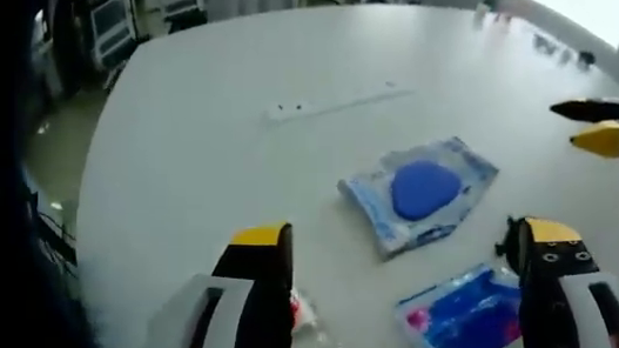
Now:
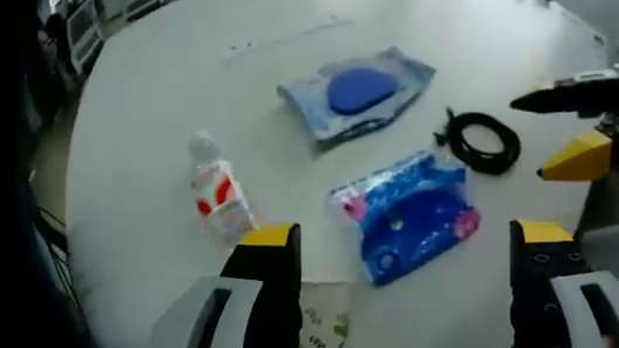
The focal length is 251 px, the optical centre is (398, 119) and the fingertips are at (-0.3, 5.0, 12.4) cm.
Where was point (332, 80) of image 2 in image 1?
[397, 175]
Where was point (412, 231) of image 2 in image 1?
[470, 341]
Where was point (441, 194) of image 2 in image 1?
[498, 310]
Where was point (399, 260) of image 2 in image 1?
out of view
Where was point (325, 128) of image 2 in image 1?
[392, 237]
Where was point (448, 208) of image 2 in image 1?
[502, 320]
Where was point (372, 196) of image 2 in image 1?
[436, 311]
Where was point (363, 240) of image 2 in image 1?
out of view
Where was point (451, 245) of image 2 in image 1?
[502, 346]
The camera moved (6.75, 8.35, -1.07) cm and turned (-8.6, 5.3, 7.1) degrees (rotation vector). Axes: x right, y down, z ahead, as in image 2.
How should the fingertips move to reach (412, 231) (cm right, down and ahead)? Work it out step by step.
Same point in image 1: (470, 341)
Lens distortion: too large to triangulate
Depth by eye ≈ 22.3 cm
Right of the camera ≈ 1.4 cm
Down from the camera ≈ 10.7 cm
Offset = (right, down, depth) - fingertips = (1.4, 10.7, 22.3) - (-0.3, 5.0, 12.4) = (1.7, 5.7, 9.9) cm
Between the fingers? no
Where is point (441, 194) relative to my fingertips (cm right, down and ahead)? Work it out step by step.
Same point in image 1: (498, 310)
Lens distortion: too large to triangulate
Depth by eye ≈ 24.6 cm
Right of the camera ≈ 4.4 cm
Down from the camera ≈ 7.7 cm
Offset = (right, down, depth) - fingertips = (4.4, 7.7, 24.6) - (-0.3, 5.0, 12.4) = (4.7, 2.7, 12.2) cm
Between the fingers? no
